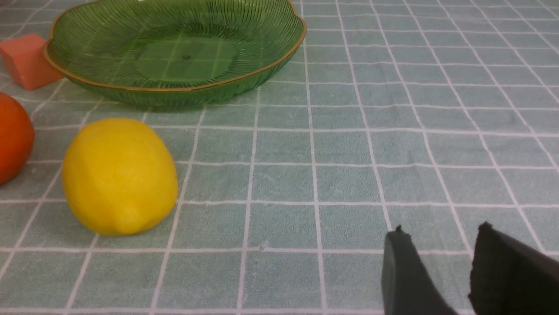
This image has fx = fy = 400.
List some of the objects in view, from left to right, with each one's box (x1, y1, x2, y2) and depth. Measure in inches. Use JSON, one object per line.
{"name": "red block", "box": [0, 34, 63, 90], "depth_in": 14.2}
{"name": "green glass bowl", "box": [44, 0, 307, 110], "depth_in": 17.4}
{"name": "yellow lemon", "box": [62, 119, 179, 236], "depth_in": 9.1}

